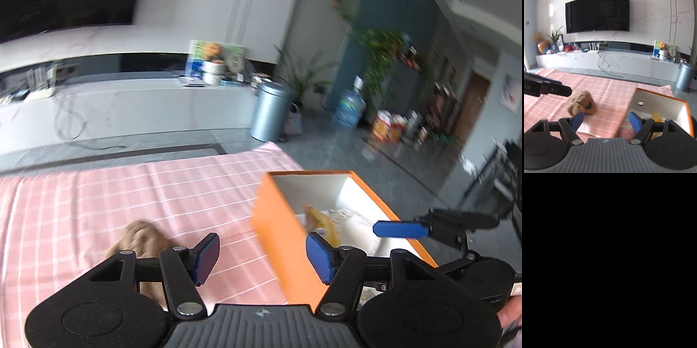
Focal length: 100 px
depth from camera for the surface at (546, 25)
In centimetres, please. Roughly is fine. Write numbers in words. One hundred sixty-eight centimetres.
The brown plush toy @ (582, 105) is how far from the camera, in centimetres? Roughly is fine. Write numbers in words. Thirty-seven centimetres.
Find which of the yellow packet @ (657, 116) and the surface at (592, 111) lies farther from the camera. The surface at (592, 111).
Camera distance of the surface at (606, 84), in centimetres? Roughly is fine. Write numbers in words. Fifty-eight centimetres.
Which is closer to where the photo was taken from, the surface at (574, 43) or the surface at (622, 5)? The surface at (622, 5).
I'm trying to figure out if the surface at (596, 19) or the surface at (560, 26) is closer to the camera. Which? The surface at (596, 19).
